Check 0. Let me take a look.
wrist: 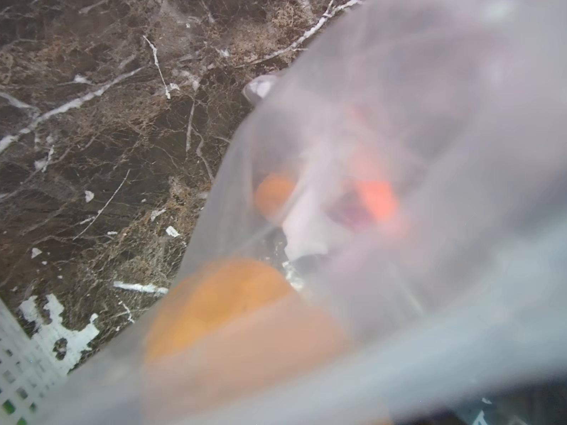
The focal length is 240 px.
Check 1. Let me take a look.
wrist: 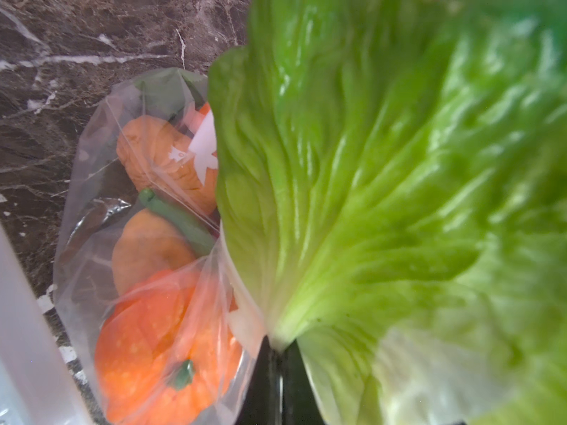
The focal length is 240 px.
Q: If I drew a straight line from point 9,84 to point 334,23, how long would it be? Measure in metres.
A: 0.221 m
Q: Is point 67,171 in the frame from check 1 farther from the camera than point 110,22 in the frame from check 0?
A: nope
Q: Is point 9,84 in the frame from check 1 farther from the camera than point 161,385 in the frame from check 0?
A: yep
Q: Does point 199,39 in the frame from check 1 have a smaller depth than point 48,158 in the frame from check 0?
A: nope
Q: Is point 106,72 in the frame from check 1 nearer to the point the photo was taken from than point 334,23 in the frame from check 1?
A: nope
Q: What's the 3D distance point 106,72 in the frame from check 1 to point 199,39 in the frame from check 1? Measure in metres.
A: 0.097 m
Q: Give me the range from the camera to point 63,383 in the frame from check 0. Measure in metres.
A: 0.178 m
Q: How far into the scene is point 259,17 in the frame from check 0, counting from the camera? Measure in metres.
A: 0.249 m
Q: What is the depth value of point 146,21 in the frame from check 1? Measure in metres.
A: 0.209 m
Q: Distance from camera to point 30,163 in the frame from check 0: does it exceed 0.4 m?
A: nope
